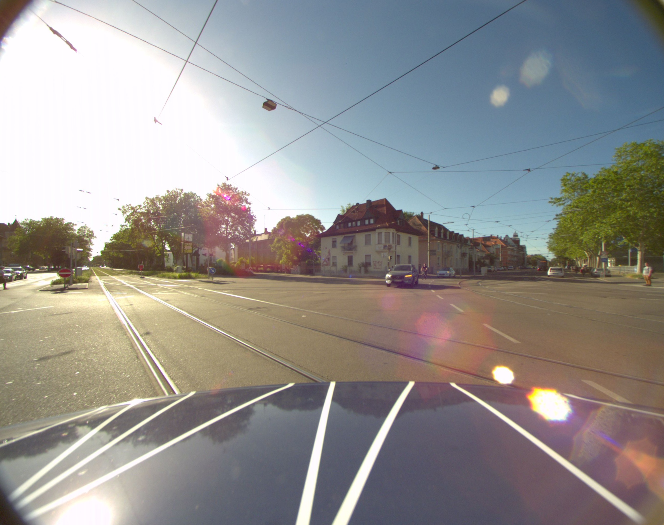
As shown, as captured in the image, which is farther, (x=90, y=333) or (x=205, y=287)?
(x=205, y=287)

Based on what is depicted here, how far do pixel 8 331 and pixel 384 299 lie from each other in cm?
1221

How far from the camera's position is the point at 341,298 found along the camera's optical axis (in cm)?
1140

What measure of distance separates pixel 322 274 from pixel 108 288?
96.0 ft

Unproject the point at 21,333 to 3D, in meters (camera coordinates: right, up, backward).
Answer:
(-7.84, -1.71, -5.86)

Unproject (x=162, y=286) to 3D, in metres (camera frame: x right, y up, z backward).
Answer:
(-13.33, -1.69, -18.16)

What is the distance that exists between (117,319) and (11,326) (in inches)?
91.0

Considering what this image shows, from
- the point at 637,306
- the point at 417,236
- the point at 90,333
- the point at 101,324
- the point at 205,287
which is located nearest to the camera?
the point at 90,333

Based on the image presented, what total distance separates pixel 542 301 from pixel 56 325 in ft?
59.8

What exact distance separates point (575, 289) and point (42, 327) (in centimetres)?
2736

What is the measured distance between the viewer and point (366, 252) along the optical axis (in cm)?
3804

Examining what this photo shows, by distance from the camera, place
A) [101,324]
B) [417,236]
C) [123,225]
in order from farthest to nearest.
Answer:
1. [123,225]
2. [417,236]
3. [101,324]

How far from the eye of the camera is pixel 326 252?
4454 centimetres

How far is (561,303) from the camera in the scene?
10.3 meters

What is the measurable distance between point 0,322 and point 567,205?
51.7 m

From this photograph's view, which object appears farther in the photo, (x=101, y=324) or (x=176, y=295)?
(x=176, y=295)

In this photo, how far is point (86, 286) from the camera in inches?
680

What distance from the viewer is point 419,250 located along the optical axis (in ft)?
167

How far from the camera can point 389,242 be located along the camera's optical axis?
35.4 m

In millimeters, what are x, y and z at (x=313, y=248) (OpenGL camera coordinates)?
(-4145, 3520, -48121)

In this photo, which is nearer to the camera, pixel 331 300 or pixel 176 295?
pixel 331 300

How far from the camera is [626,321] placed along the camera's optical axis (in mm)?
7033

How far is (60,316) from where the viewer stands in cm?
780
